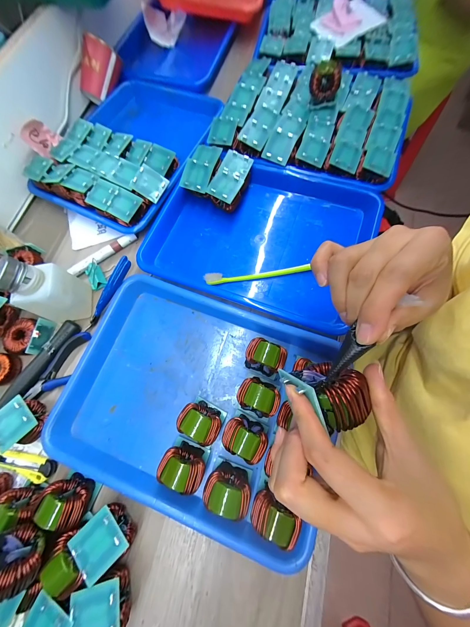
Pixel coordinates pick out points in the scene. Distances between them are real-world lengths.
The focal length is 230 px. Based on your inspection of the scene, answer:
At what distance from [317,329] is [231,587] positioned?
30.2 cm

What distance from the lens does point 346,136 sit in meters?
0.379

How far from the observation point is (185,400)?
0.305 m

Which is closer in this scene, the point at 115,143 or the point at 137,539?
the point at 137,539

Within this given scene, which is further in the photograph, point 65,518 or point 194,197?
point 194,197

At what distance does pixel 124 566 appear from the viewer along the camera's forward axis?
0.834 ft

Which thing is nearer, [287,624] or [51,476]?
[287,624]

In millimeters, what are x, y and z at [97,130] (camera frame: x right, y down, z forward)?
(-251, -336, 422)

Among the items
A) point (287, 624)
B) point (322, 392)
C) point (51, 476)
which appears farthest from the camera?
point (51, 476)

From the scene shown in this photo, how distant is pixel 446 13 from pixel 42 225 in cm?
120.5

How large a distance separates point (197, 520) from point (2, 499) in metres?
0.216

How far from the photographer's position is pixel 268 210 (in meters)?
0.397

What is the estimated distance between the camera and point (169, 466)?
243mm

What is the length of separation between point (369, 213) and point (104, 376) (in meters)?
0.474

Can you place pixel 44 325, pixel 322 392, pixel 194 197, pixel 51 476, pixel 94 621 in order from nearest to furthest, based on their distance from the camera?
1. pixel 322 392
2. pixel 94 621
3. pixel 51 476
4. pixel 44 325
5. pixel 194 197

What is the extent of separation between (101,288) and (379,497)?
401 mm

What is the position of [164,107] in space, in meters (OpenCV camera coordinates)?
(-0.158, -0.459, 0.513)

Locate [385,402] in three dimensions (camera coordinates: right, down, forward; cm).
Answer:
(9.3, 5.5, 14.2)

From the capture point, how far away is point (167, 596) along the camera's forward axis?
0.821 feet

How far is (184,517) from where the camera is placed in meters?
0.244

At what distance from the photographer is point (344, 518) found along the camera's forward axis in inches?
4.60

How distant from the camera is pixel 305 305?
1.092 feet

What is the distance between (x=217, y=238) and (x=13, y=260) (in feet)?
0.863
